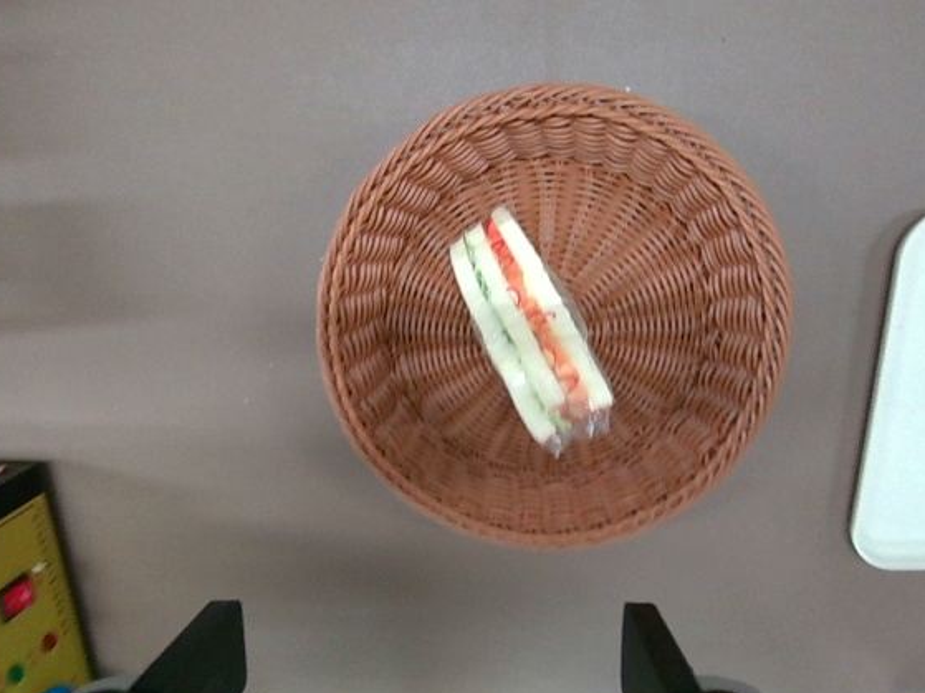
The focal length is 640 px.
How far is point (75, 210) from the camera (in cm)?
44.8
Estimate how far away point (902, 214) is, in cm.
41.5
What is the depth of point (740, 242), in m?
0.379
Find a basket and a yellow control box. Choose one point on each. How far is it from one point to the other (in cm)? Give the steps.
Basket: pixel (644, 219), depth ≈ 41.1 cm
Yellow control box: pixel (20, 654), depth ≈ 48.1 cm
Offset across the image ≈ 54.7 cm
Depth offset = 48.1 − 41.1 = 7.0 cm
Distance = √(offset across the image² + depth offset²) = √(54.7² + 7.0²) = 55.1 cm
